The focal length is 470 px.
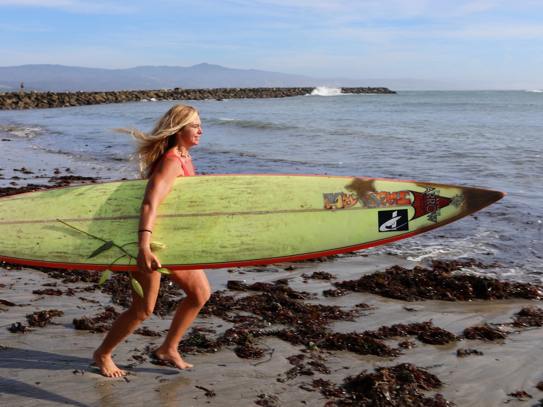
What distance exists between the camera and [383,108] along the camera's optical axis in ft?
152

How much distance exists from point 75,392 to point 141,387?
35 centimetres

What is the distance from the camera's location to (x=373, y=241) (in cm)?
331

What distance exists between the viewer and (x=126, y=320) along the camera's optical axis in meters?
2.72

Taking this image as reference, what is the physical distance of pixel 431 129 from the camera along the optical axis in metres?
23.9

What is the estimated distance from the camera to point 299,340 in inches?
132

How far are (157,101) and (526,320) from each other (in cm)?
6157

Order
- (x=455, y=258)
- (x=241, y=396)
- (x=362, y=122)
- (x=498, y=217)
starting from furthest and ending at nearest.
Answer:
(x=362, y=122)
(x=498, y=217)
(x=455, y=258)
(x=241, y=396)

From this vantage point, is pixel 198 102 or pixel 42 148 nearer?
pixel 42 148

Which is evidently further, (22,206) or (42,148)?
(42,148)

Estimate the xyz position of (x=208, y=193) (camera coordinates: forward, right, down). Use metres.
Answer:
(3.14, -0.42, -0.07)

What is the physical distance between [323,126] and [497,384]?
2284cm

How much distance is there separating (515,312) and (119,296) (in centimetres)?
339

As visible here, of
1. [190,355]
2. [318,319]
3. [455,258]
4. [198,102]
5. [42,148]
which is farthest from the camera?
[198,102]

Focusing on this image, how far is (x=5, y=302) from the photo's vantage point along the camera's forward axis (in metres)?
3.77

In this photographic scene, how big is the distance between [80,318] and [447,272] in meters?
3.62

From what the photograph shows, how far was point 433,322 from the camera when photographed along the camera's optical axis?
12.5 ft

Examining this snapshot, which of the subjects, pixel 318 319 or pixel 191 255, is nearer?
pixel 191 255

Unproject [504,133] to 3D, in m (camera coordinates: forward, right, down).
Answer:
(21.48, 10.57, -3.16)

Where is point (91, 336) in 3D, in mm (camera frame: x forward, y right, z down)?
(3317, -1259, 932)

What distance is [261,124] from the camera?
84.9ft

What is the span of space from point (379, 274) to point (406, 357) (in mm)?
1608

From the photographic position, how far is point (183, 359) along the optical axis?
3.05 m
